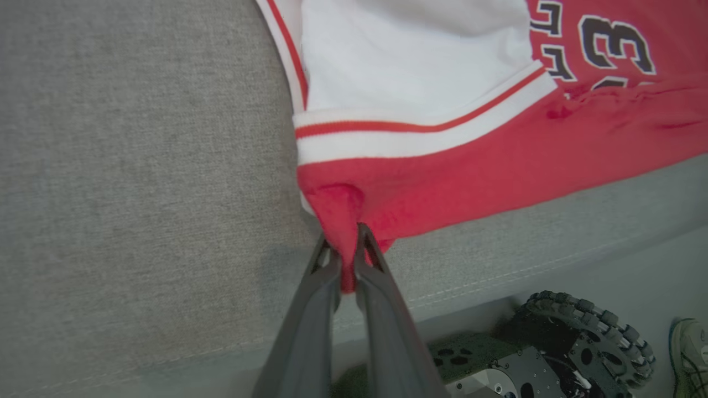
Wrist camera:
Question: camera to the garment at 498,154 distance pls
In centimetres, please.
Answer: Its depth is about 15.7 centimetres.

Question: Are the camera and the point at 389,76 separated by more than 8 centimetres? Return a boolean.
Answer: True

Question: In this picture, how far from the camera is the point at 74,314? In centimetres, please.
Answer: Maybe 11.0 centimetres.

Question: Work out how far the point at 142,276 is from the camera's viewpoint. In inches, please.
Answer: Estimated at 4.5 inches.

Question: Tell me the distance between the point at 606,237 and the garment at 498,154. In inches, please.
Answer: I'd say 5.4 inches.

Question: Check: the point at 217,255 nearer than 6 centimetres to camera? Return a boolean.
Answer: False

